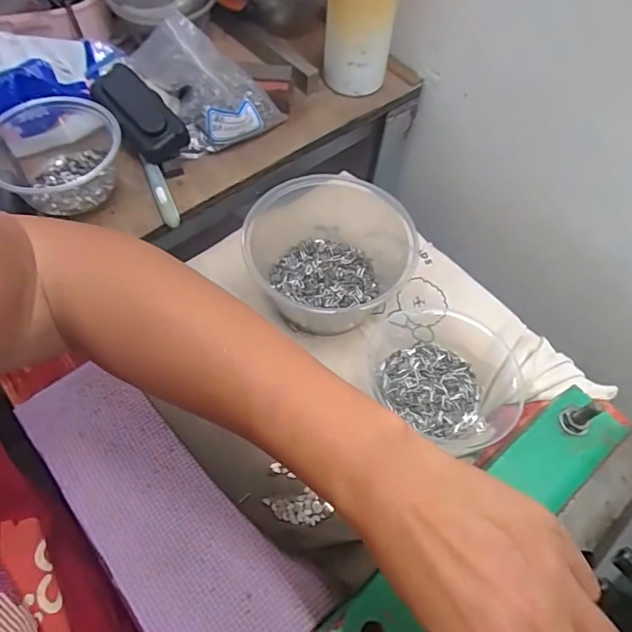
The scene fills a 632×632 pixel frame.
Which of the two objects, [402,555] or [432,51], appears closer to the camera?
[402,555]

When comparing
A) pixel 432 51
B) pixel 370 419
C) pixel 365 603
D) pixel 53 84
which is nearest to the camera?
pixel 370 419

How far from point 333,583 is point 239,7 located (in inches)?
23.95

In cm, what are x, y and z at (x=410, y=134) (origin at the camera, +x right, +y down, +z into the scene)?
(12.2, -23.3, 62.3)

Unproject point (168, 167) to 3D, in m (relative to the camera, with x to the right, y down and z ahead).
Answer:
(-0.144, -0.145, 0.475)

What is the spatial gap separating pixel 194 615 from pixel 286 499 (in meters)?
0.095

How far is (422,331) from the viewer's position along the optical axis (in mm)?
457

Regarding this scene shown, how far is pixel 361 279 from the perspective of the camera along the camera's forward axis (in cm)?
45.5

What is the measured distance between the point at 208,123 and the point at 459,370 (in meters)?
0.329

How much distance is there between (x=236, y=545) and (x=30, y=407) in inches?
7.82

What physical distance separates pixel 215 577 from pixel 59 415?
17.7cm

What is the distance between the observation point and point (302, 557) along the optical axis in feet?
1.128

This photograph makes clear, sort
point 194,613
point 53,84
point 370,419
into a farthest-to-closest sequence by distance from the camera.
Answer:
point 53,84
point 194,613
point 370,419

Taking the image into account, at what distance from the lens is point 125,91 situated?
1.519ft

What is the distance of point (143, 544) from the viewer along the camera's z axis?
347mm

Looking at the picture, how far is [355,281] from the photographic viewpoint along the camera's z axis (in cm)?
45.4

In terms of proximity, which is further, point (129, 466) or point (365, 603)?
point (129, 466)

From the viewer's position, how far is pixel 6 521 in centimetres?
33.7

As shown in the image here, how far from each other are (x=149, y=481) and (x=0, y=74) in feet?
1.222

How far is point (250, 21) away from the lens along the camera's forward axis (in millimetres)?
571

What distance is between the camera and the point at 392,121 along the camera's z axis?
585 millimetres

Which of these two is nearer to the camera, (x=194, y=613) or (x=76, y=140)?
(x=194, y=613)

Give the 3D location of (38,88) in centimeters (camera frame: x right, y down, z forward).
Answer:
(-25.3, -20.7, 44.2)
